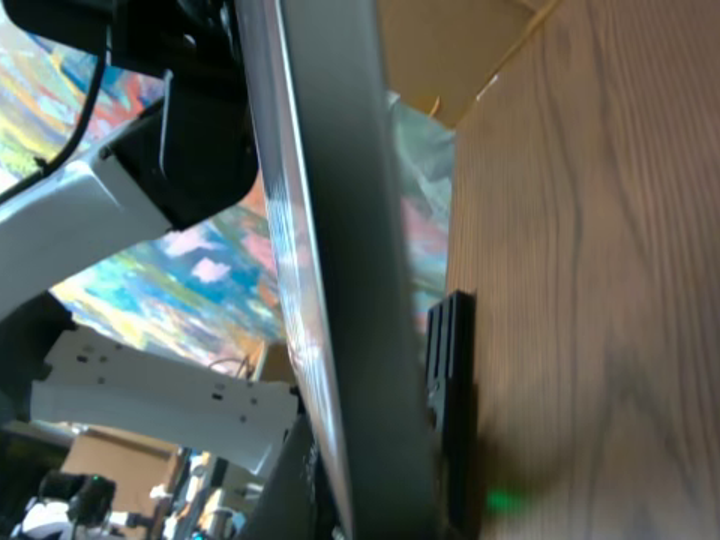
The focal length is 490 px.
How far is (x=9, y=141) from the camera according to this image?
3.403ft

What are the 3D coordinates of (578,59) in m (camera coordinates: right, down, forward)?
(0.228, -0.222, 0.526)

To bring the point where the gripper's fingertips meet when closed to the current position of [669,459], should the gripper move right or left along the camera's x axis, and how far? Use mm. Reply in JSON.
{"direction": "right", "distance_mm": 182}

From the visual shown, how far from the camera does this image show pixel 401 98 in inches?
30.47

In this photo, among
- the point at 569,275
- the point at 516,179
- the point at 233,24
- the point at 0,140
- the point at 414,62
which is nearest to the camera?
the point at 233,24

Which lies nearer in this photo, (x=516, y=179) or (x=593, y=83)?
(x=593, y=83)

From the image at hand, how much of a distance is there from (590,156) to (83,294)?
1718 mm

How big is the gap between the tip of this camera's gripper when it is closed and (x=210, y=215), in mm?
181

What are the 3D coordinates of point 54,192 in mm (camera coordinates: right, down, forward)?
(-163, -41, 246)

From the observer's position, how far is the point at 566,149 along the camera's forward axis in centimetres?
49.1

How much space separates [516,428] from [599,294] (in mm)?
127

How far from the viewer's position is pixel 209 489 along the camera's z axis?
4.617ft

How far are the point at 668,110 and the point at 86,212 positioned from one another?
1.361ft

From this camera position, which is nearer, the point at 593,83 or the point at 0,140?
the point at 593,83

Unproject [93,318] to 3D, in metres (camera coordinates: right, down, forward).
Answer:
(-1.052, 0.193, 1.841)

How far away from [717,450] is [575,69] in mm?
401

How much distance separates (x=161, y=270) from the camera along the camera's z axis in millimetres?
1425

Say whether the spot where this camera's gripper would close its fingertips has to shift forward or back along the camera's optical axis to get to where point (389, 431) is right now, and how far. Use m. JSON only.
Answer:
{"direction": "back", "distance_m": 0.040}

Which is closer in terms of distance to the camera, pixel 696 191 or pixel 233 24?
pixel 233 24

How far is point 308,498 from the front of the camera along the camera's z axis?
67 mm

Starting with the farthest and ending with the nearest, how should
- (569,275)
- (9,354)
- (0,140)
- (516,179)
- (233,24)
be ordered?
1. (0,140)
2. (516,179)
3. (569,275)
4. (9,354)
5. (233,24)

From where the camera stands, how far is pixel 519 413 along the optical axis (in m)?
0.416

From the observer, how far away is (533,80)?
23.85 inches

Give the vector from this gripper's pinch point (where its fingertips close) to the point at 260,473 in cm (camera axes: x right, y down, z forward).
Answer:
(-7.2, 12.7, 28.6)

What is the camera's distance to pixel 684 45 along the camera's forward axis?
393mm

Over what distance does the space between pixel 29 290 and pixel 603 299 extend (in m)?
0.398
